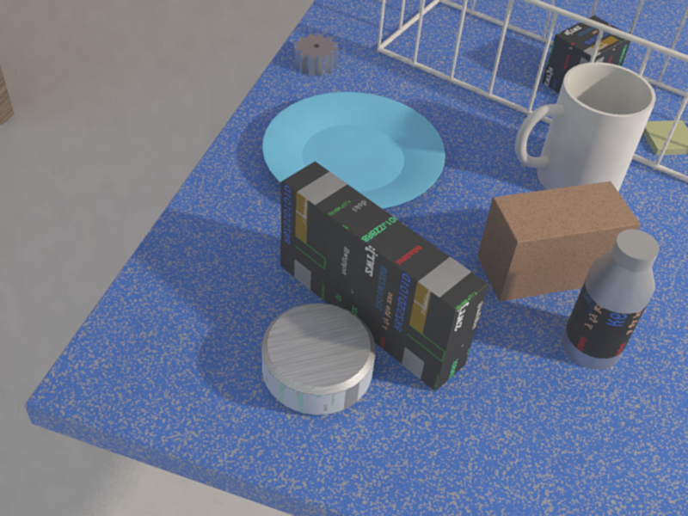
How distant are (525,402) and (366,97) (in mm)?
377

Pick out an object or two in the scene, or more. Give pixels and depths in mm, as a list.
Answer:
- mug (587, 131): 737 mm
- plate (358, 144): 830 mm

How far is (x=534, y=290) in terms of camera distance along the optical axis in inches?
27.77

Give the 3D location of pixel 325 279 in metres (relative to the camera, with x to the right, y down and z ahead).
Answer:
(-0.015, 0.018, 0.674)

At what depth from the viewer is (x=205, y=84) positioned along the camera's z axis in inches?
82.00

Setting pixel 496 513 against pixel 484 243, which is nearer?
pixel 496 513

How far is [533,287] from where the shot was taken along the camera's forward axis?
702mm

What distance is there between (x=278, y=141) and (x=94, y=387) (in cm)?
30.8

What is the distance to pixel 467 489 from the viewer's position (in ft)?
1.920

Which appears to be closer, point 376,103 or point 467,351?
point 467,351

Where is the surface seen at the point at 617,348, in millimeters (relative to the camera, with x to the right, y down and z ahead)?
(213, 70, 646)

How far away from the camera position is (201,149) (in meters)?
1.914

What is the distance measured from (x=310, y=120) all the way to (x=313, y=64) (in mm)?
91

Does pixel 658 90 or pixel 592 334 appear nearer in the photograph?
pixel 592 334

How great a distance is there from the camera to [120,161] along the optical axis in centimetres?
186.9

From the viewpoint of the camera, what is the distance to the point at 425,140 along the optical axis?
826 millimetres

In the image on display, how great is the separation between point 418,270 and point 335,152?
263 millimetres

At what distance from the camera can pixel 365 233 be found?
61.2cm
